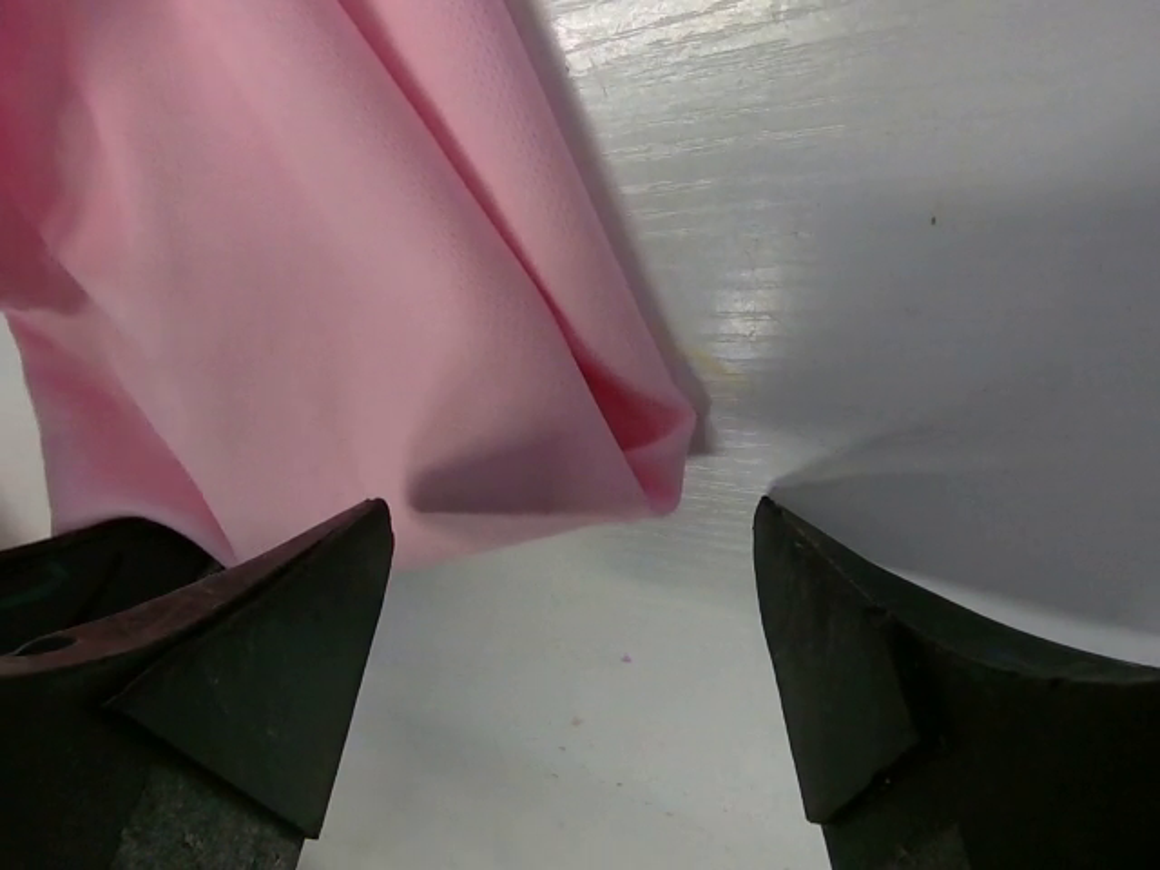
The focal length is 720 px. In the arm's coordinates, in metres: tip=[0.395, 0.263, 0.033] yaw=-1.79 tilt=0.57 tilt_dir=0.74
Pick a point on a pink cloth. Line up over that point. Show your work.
Pink cloth: at (312, 272)
Where the gripper would land: (593, 492)
Gap right in the picture ~ -0.070 m
Gap up in the picture ~ 0.040 m
Picture right, in the arm's axes = (cos(yaw), sin(yaw)) = (cos(-1.79), sin(-1.79)) = (-0.217, -0.976)
Picture up, in the arm's axes = (-sin(yaw), cos(yaw)) = (0.976, -0.217)
Move = gap right * picture right + gap up * picture up = -0.070 * (-0.217, -0.976) + 0.040 * (0.976, -0.217) = (0.054, 0.060) m
Goal = tip + move = (0.395, 0.263) + (0.054, 0.060) = (0.449, 0.323) m
Length of the move = sqrt(0.054**2 + 0.060**2) = 0.081 m
Lined up to begin with (within 0.02 m)? 0.081 >= 0.02, so no
